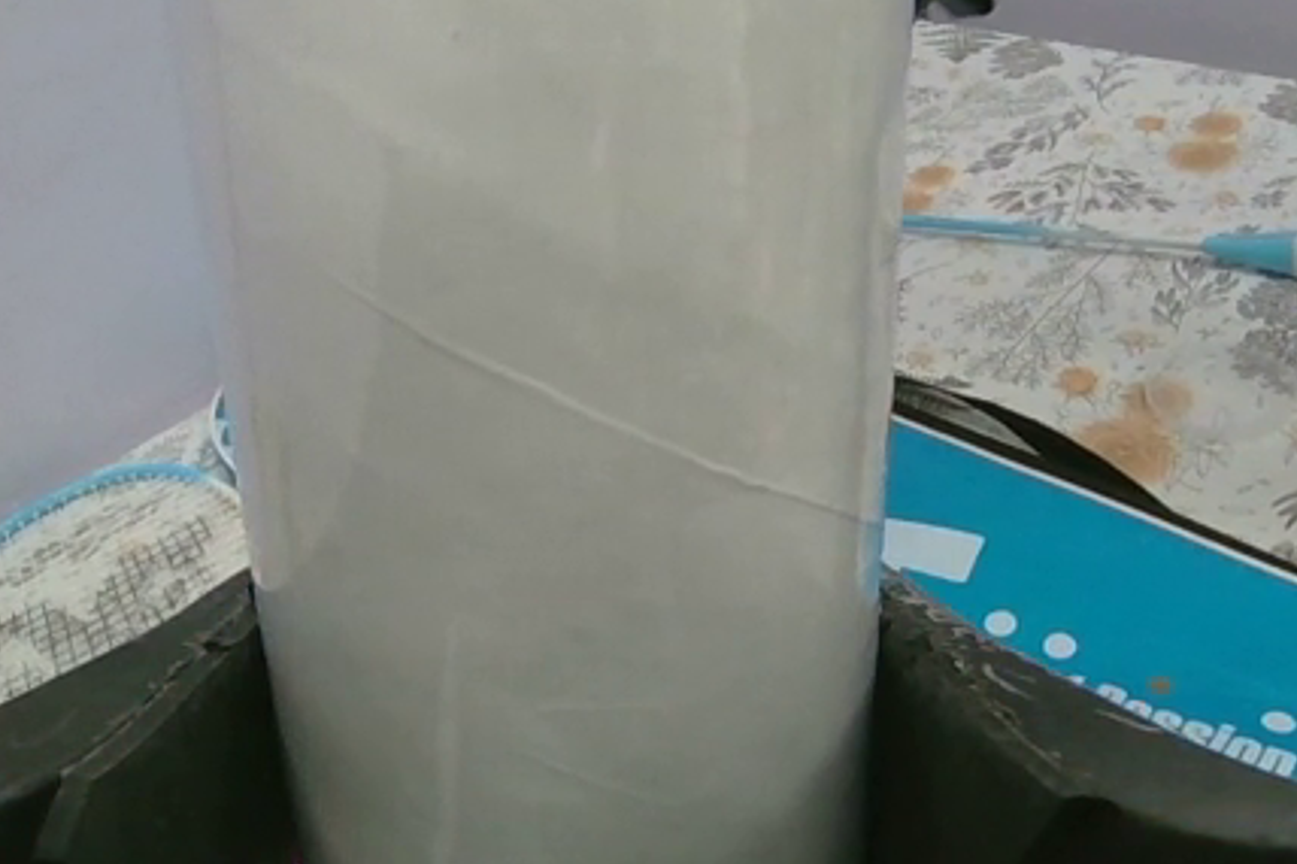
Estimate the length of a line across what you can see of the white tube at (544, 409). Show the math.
True span ≈ 5.2 cm
Edge pixels: (234, 409), (886, 409)
Span in pixels = 886 - 234 = 652 px
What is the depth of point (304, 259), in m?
0.081
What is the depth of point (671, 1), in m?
0.073
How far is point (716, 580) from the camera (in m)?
0.087
